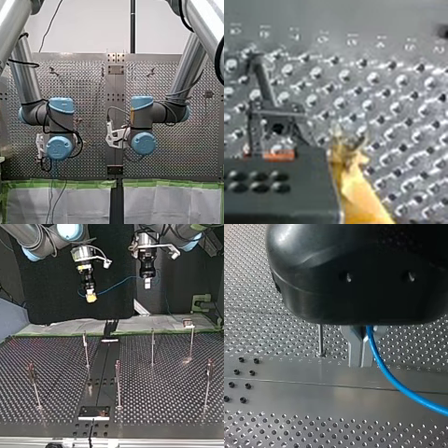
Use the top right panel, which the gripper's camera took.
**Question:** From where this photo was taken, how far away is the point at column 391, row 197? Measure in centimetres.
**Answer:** 51.7

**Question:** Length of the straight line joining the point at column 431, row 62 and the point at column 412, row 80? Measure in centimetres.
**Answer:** 1.8

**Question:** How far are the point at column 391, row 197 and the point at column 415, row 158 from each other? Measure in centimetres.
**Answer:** 3.6

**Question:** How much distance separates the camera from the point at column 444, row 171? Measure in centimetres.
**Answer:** 51.4

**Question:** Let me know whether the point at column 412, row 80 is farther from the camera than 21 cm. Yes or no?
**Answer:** yes

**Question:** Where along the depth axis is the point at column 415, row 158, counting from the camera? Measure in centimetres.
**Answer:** 50.9

